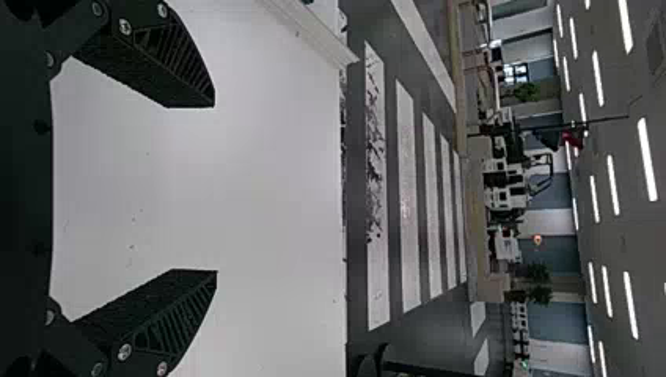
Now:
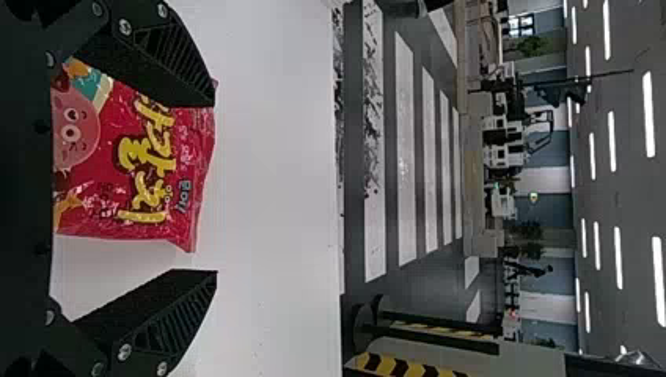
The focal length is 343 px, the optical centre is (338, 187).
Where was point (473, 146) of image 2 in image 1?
[474, 189]
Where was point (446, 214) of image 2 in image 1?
[450, 258]
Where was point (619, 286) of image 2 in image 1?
[635, 336]
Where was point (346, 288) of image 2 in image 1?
[348, 337]
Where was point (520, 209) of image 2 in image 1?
[525, 252]
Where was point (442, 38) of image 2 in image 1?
[441, 85]
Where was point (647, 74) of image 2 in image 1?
[642, 120]
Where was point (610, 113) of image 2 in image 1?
[608, 157]
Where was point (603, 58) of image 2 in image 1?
[598, 105]
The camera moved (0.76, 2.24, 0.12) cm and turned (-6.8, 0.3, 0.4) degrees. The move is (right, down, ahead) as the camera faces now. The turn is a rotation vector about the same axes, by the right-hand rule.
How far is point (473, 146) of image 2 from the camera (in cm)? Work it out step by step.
Same point in image 1: (474, 189)
Lens distortion: small
Corrected for the turn = (474, 189) rotated by (6.8, -0.3, -0.4) degrees = (473, 147)
Parallax in y = 147 - 146 = 1 px, too small to triangulate
Depth by eye: about 688.6 cm
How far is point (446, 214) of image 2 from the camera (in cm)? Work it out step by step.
Same point in image 1: (450, 258)
Lens distortion: small
Corrected for the turn = (450, 258) rotated by (6.8, -0.3, -0.4) degrees = (446, 216)
Parallax in y = 216 - 214 = 2 px, too small to triangulate
Depth by eye: about 503.3 cm
